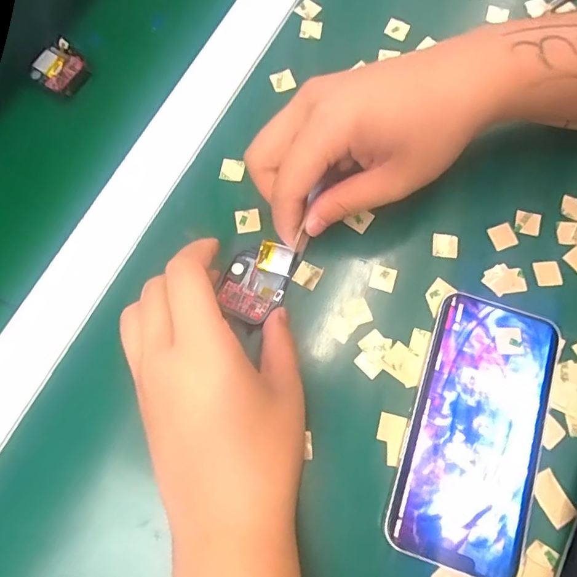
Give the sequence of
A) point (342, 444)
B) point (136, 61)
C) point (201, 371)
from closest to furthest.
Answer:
1. point (201, 371)
2. point (342, 444)
3. point (136, 61)

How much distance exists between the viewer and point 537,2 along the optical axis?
0.348 metres

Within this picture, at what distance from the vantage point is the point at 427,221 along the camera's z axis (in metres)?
0.301

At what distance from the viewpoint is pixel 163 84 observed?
1.185 m

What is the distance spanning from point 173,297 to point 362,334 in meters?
0.116

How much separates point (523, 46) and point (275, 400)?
0.212 m

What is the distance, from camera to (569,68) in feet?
0.765

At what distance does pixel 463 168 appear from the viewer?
312 millimetres

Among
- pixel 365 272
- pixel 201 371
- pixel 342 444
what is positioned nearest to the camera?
pixel 201 371

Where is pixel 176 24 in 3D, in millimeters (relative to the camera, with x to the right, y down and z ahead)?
(-260, -613, 1091)

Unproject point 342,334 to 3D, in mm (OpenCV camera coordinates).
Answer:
(32, 27, 280)

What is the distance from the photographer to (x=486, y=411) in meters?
0.261

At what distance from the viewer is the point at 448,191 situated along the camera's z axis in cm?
30.8

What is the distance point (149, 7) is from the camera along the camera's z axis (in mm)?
1051

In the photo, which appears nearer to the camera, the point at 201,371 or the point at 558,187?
the point at 201,371

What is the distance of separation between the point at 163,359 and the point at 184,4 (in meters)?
1.102

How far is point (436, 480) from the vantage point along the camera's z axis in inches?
9.87

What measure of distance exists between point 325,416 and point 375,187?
0.131 metres

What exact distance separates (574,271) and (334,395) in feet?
0.550

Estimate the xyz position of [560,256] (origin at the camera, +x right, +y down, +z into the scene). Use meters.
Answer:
(0.170, -0.020, 0.295)

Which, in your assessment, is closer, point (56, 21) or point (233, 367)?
point (233, 367)

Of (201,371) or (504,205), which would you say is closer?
(201,371)

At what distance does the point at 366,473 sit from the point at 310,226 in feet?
0.463
